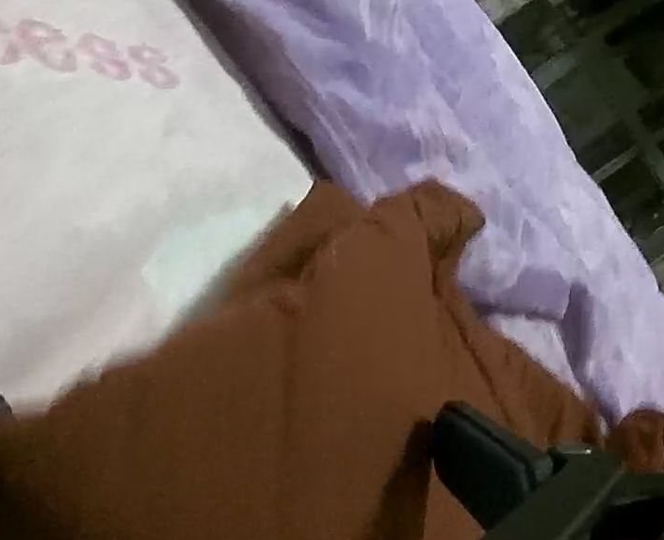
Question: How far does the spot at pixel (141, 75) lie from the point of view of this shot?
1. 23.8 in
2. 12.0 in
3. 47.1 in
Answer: 2. 12.0 in

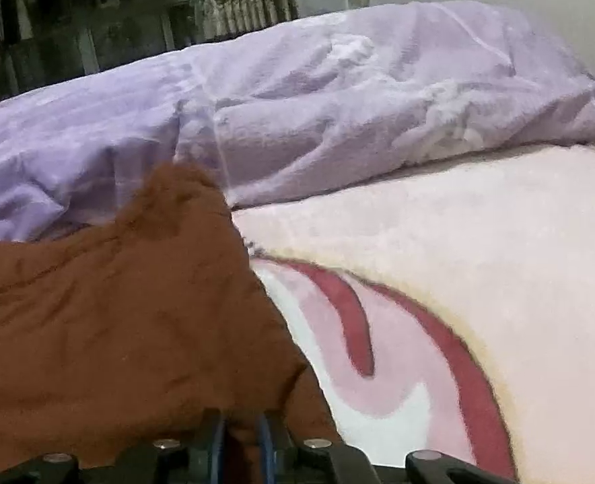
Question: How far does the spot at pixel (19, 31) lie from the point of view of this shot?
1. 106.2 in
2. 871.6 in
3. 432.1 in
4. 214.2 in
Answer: 1. 106.2 in

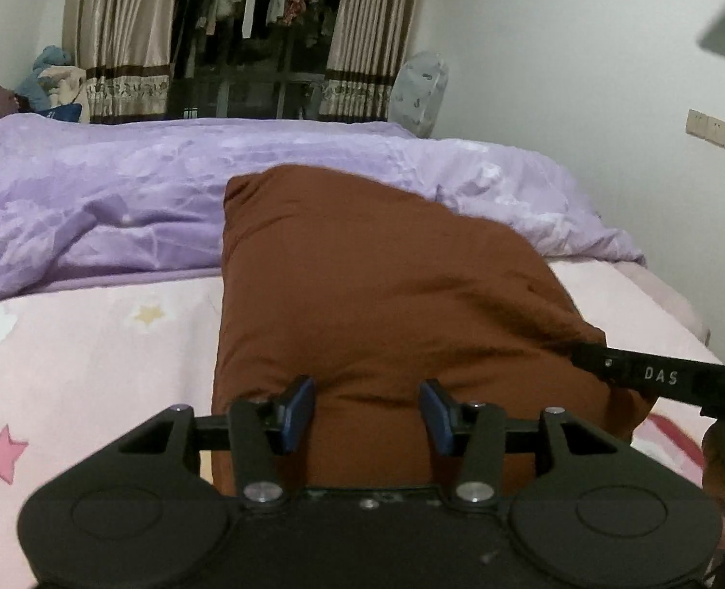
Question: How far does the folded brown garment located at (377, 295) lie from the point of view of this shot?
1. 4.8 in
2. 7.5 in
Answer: 2. 7.5 in

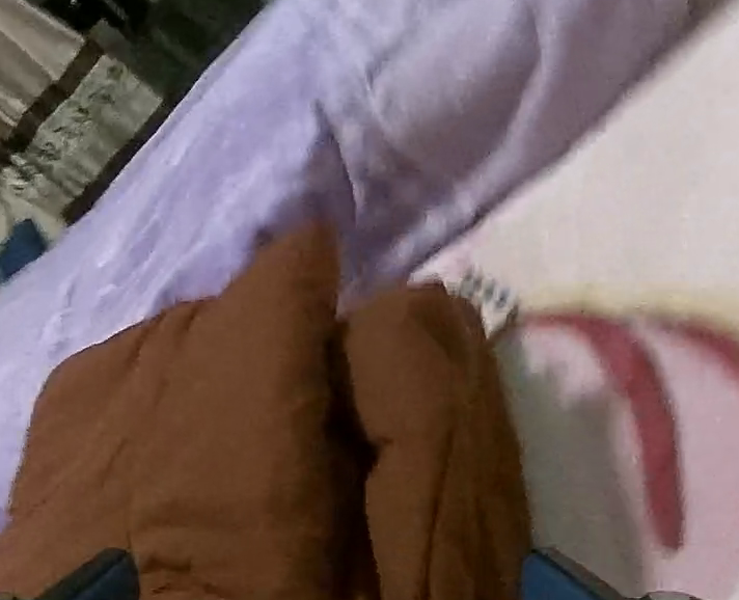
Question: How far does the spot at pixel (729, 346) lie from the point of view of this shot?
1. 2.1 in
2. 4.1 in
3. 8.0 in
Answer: 3. 8.0 in

